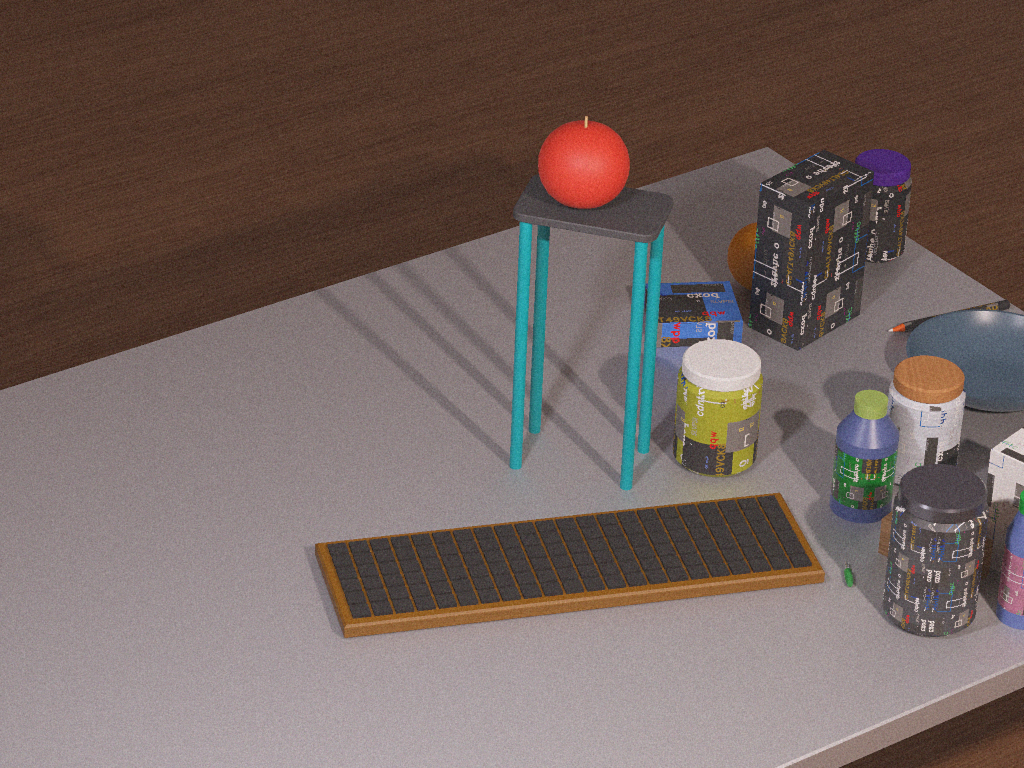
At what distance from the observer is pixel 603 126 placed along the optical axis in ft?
10.386

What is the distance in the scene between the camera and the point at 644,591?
3.136 meters

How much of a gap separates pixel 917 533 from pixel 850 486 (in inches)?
7.58

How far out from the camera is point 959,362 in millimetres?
3501

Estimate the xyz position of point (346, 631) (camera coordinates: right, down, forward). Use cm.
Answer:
(-14.2, 21.3, 307.8)

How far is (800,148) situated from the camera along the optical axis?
5.237 meters

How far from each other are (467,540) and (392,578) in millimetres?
91

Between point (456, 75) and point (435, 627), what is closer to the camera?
point (435, 627)

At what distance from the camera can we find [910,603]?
309.8 cm

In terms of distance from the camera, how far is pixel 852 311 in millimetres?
3565

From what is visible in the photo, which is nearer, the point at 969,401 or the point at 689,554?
the point at 689,554

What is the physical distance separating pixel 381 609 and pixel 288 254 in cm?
187.5

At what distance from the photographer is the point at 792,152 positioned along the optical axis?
5226 mm

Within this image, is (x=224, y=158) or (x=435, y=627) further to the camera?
(x=224, y=158)

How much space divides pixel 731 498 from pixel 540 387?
21.7 cm

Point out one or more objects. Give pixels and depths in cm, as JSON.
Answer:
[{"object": "jar", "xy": [718, 408], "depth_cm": 327.2}, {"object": "keyboard", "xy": [565, 564], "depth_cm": 316.0}]

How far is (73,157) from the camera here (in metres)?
5.134

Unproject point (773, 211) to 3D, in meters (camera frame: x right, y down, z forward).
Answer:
(0.253, -0.167, 3.467)
